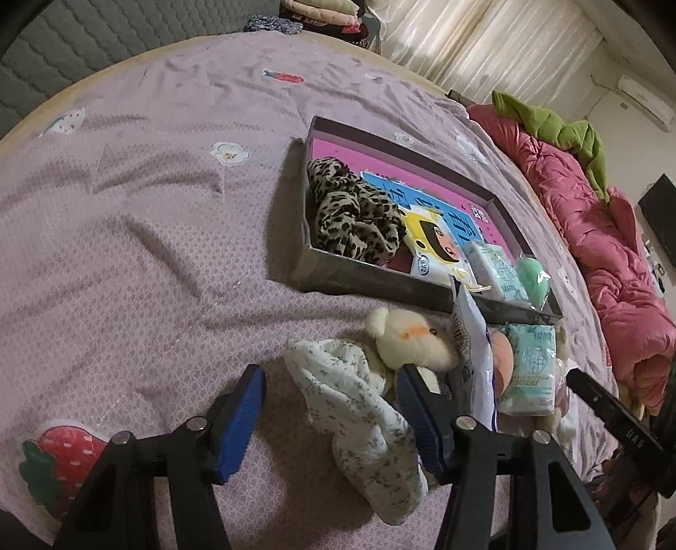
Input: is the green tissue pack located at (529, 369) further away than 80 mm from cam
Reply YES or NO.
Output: YES
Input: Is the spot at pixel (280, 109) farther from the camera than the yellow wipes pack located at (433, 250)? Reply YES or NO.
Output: YES
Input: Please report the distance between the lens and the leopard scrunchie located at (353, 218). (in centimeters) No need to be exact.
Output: 17
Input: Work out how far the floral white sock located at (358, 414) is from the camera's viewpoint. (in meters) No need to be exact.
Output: 0.10
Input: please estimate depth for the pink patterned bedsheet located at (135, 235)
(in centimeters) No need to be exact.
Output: 13
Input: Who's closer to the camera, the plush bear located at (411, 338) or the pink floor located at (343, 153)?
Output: plush bear
